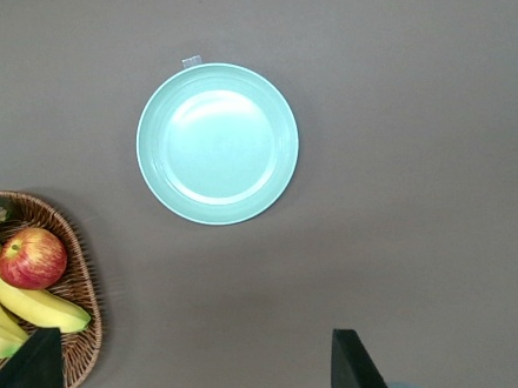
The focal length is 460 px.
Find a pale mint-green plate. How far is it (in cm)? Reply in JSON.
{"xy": [217, 131], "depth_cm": 57.4}
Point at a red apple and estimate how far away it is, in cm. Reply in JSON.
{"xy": [31, 261], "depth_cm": 53.1}
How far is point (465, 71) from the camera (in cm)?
55.8
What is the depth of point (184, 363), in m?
0.601
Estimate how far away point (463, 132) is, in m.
0.562
